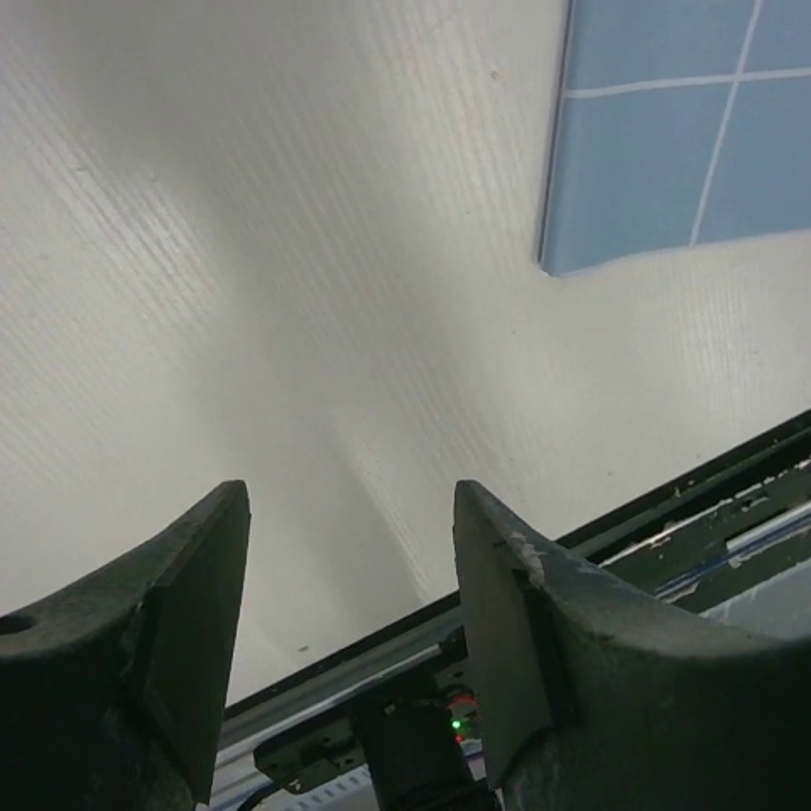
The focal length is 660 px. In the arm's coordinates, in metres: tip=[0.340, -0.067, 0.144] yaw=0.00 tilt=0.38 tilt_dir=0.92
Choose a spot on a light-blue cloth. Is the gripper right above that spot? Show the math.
Light-blue cloth: pixel (722, 119)
Where the gripper would land: (270, 275)
Offset right in the image: about 0.189 m
Offset up in the image: about 0.048 m
Image right, in the arm's axes = (cos(yaw), sin(yaw)) = (cos(0.00), sin(0.00)) = (1.000, 0.000)
Image up, in the arm's axes = (-sin(yaw), cos(yaw)) = (0.000, 1.000)
Move = offset right * image right + offset up * image up = 0.189 * (1.000, 0.000) + 0.048 * (0.000, 1.000) = (0.189, 0.048) m
Target = tip + move = (0.340, -0.067) + (0.189, 0.048) = (0.529, -0.019) m
Distance to move = sqrt(0.189^2 + 0.048^2) = 0.195 m
Lined up (within 0.02 m)? 0.195 >= 0.02, so no
